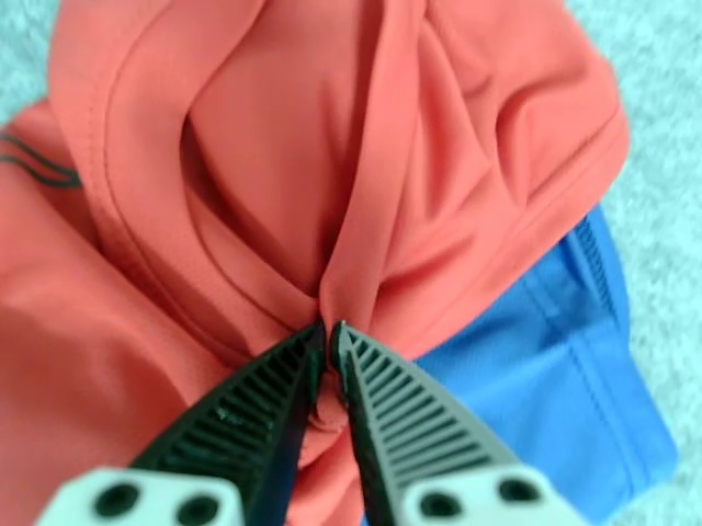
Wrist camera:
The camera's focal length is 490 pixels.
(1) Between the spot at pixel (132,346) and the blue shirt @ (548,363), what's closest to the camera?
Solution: the spot at pixel (132,346)
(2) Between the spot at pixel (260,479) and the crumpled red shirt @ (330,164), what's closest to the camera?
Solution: the spot at pixel (260,479)
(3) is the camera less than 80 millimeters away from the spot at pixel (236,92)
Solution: no
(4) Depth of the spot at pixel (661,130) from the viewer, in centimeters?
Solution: 18.2 centimeters
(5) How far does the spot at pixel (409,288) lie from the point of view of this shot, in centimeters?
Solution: 13.8 centimeters
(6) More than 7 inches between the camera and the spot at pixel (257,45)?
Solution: no
